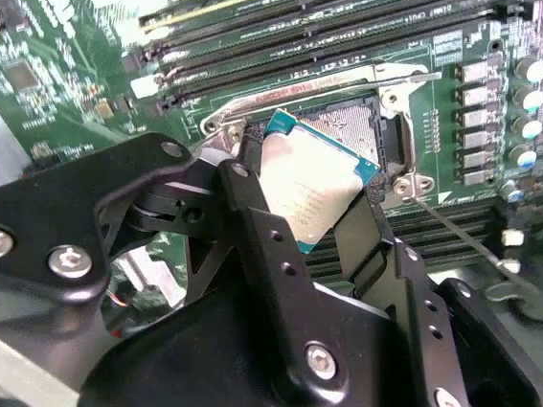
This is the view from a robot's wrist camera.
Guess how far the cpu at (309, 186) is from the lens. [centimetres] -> approximately 14.7 cm
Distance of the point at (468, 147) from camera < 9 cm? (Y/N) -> N
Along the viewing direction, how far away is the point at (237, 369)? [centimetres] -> approximately 6.2 cm
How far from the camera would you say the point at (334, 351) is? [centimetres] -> approximately 6.5 cm
